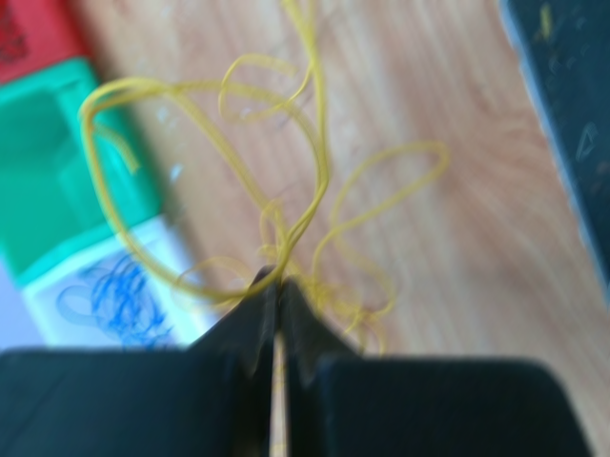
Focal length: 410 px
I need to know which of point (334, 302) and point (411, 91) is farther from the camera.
Point (334, 302)
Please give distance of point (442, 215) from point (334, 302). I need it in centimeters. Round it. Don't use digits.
Eight centimetres
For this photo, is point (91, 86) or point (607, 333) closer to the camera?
Point (607, 333)
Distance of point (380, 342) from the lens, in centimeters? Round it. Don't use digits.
Twenty-four centimetres
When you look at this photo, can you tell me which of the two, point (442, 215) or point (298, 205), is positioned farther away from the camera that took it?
Point (298, 205)
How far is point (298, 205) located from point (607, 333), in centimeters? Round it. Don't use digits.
Sixteen centimetres
